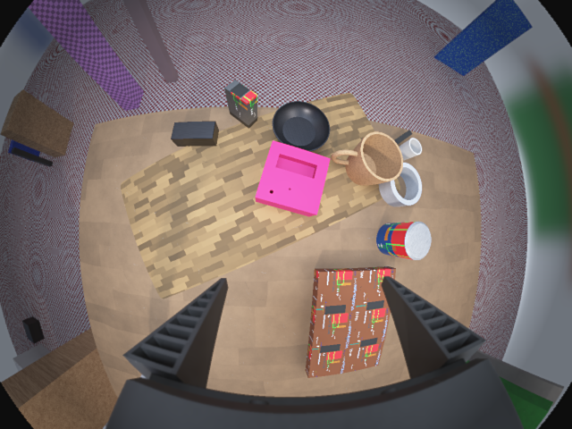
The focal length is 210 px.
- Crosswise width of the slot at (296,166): 2.7 cm
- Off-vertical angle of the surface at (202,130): 90°
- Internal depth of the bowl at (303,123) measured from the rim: 2.8 cm
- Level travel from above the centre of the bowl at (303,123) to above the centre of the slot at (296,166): 9.9 cm
